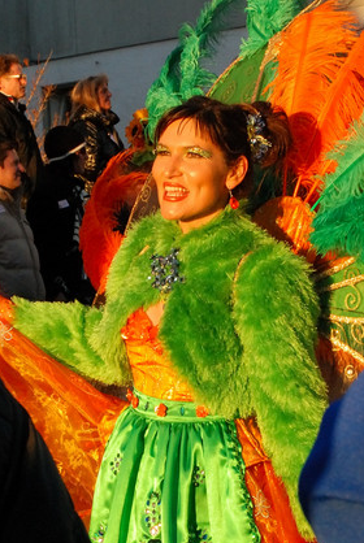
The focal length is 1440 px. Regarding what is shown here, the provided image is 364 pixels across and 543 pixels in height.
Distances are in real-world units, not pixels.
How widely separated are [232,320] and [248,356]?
129mm

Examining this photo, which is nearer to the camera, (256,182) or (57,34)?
(256,182)

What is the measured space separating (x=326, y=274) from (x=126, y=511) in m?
0.84

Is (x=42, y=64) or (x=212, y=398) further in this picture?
(x=42, y=64)

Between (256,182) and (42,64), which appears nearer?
(256,182)

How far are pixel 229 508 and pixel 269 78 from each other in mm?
1426

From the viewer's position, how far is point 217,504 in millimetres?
3636

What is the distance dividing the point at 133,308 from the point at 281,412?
0.56 m

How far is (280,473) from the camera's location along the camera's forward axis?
3.57m

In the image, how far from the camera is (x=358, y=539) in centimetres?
106

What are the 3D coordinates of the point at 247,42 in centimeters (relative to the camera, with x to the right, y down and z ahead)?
(21, -73, 462)

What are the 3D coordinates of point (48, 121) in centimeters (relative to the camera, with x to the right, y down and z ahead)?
(-148, -166, 1612)

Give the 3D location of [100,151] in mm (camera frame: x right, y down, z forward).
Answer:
(-505, -746, 9028)

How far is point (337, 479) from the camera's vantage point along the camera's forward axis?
107cm

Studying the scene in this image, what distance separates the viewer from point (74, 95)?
9448 millimetres

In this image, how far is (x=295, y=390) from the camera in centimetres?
355

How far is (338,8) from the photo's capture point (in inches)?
169

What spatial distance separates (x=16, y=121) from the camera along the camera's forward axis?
8.55m

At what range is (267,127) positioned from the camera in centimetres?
402

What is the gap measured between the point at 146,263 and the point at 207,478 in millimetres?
639

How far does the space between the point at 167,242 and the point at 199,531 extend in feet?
2.62
